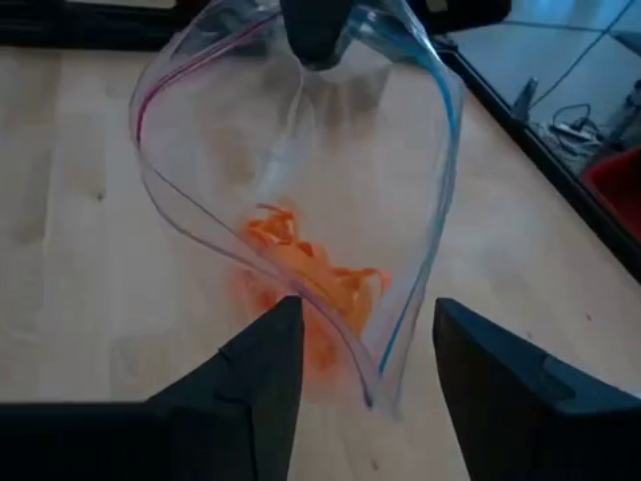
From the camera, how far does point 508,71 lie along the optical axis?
249.0 centimetres

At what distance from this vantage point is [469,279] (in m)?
0.380

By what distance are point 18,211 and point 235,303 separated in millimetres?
183

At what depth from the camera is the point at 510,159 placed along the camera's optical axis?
523mm

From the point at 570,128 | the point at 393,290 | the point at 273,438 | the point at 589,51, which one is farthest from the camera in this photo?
the point at 589,51

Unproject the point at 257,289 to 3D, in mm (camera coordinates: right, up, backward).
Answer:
(-48, -37, -328)

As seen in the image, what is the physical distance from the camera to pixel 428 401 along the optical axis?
0.297 metres

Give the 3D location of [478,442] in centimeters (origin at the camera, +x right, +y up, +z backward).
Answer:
(2.9, -3.7, -7.8)

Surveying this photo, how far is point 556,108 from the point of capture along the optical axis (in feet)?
7.363

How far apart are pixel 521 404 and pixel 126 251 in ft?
1.039

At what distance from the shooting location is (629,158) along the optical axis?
117.7 centimetres

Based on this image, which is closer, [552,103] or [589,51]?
[552,103]

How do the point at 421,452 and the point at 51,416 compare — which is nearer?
the point at 51,416

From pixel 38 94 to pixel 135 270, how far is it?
9.54 inches

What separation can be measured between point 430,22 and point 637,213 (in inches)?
50.03

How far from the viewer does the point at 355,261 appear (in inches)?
14.39

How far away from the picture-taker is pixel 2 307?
27.9 cm
